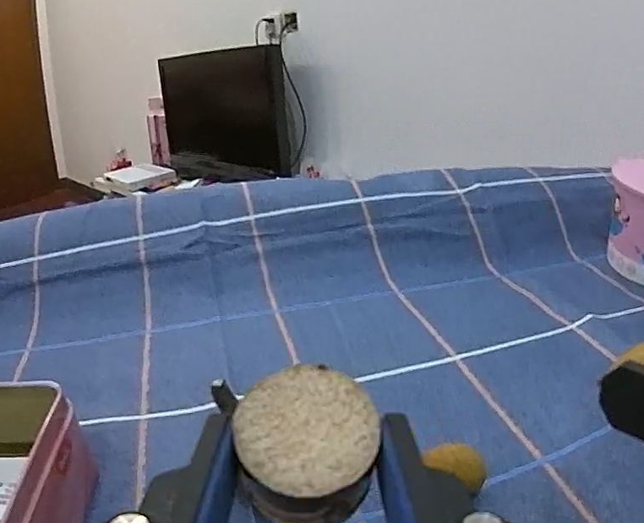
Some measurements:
From where the picture was taken, the spot at 559,492 is about 0.19 meters away.
Measured from the camera, the spot at 78,71 is 3.22 meters away.
The spot at 276,56 and the spot at 98,162 differ in depth, and the closer of them is the spot at 276,56.
The distance of the spot at 78,71 from the spot at 405,140 is about 2.85 meters.
In the comparison between the spot at 101,315 and the spot at 635,34, the closer to the camera is the spot at 101,315.
The straight-line distance between the spot at 635,34 and the spot at 98,162 is 3.34 meters.
The z-distance from the camera to the spot at 405,140 is 1.44 meters.
